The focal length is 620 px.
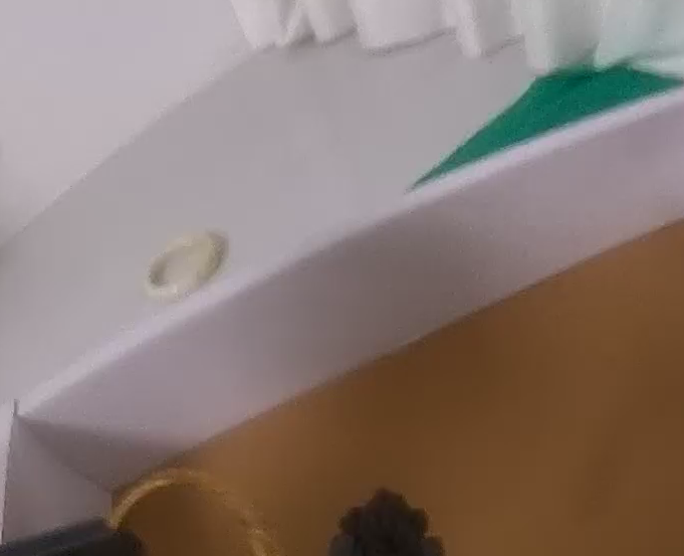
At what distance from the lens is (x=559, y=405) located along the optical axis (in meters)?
0.31

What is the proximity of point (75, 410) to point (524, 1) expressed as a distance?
0.55 m

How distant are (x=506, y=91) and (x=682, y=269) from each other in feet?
1.05

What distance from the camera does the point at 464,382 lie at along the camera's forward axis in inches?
13.54

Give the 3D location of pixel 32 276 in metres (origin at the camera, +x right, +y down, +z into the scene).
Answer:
(-0.375, -0.014, 0.686)

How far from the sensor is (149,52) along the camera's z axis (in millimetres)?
862

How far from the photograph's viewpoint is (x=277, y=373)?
0.36 meters

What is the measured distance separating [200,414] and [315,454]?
0.08m

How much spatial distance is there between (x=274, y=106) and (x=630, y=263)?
525 millimetres

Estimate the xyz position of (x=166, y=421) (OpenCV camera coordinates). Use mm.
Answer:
(-107, 84, 357)

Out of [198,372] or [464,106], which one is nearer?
[198,372]

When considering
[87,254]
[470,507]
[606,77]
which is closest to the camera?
[470,507]

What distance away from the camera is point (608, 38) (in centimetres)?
53.3

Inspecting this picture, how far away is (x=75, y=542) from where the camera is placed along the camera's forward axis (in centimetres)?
16.3

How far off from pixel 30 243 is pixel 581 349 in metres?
0.71

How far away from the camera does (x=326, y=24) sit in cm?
86.1

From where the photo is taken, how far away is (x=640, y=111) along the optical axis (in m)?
0.33

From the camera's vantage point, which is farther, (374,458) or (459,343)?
(459,343)

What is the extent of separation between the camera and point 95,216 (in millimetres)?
728

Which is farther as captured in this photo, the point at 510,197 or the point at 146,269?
the point at 146,269

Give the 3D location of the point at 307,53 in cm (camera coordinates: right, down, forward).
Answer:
(-5.3, -33.3, 87.2)

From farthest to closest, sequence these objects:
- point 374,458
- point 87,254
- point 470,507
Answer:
point 87,254
point 374,458
point 470,507

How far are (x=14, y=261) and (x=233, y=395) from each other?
21.36 inches
